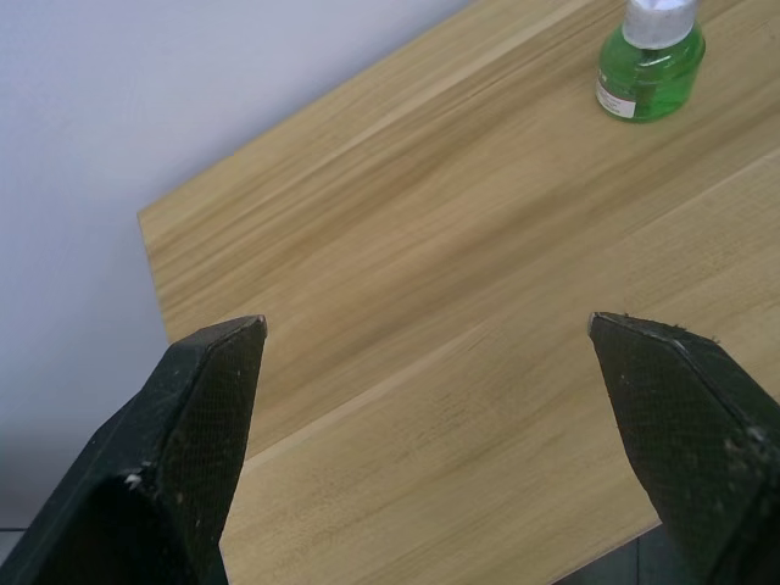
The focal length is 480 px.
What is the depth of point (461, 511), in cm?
20.9
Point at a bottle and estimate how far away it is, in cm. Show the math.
Location: (651, 57)
Opposite edges: (600, 60), (701, 60)
Apparent size = 701 - 600 = 101 px
True size ≈ 4.5 cm
Distance from the camera = focal length · true size / apparent size = 480 · 4.5 / 101 = 21.4 cm
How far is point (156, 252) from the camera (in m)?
0.33
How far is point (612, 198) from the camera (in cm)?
24.1
